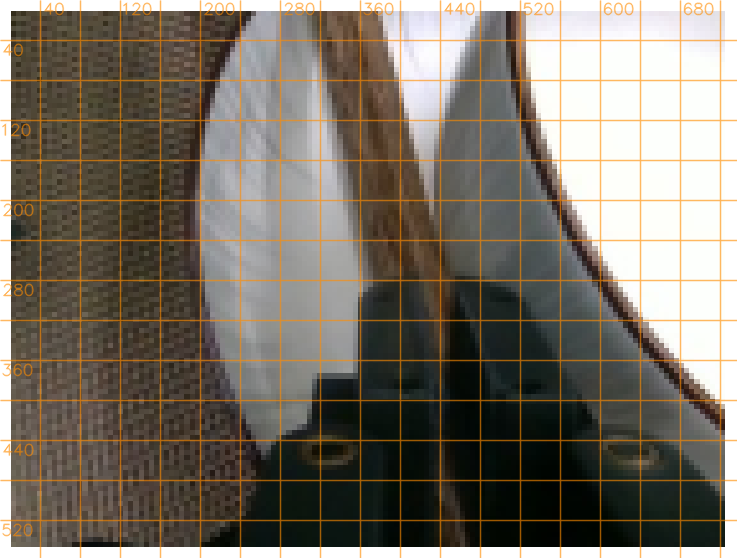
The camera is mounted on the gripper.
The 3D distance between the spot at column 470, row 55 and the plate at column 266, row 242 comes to 5.3 centimetres.
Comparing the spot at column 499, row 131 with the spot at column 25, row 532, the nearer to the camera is the spot at column 499, row 131.
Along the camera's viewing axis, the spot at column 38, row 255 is 13.9 centimetres out.
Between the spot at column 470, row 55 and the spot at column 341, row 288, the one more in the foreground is the spot at column 470, row 55.
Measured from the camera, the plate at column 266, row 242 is 13.8 centimetres away.
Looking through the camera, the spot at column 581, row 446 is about 7.1 centimetres away.
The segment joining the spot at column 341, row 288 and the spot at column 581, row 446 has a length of 8.0 centimetres.
